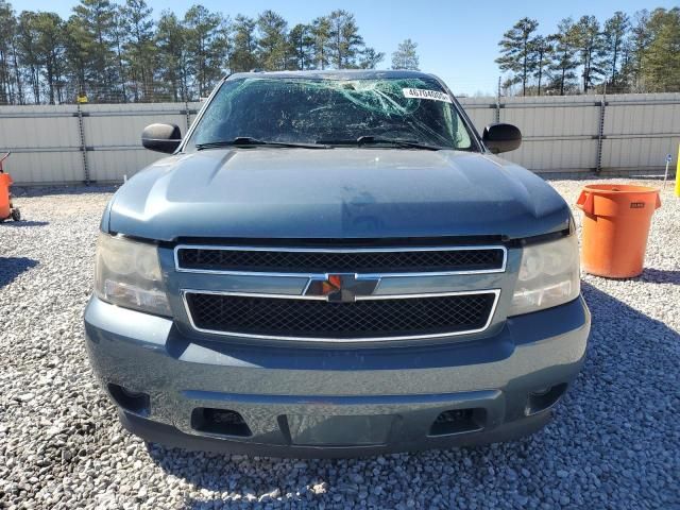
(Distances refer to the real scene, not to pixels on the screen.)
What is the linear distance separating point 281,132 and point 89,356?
1.57 meters

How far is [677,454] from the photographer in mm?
2443

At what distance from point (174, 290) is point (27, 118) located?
56.1 ft

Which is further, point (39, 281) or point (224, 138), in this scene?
point (39, 281)

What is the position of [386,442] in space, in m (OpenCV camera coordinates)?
(0.16, 0.66, 1.83)

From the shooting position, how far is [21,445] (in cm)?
251

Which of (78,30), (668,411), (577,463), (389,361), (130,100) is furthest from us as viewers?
(78,30)

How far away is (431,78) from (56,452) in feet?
10.3

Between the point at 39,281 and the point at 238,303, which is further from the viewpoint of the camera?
the point at 39,281

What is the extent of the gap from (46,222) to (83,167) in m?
7.10

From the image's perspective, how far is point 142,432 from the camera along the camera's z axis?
6.41ft

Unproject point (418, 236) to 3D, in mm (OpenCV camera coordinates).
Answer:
(263, -63, 1755)

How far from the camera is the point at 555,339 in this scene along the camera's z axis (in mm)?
1858

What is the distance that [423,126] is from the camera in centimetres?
306

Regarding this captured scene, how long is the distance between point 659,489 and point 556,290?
105 centimetres

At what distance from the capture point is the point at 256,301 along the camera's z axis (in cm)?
183

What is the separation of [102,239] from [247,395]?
0.84 metres

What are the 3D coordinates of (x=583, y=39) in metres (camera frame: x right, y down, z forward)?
(28.83, -25.44, 61.62)

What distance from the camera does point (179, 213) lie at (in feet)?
6.05

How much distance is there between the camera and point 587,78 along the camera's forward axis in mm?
63062

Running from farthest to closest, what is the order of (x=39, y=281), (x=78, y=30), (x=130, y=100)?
(x=78, y=30) > (x=130, y=100) > (x=39, y=281)

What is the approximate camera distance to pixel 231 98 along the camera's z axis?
130 inches
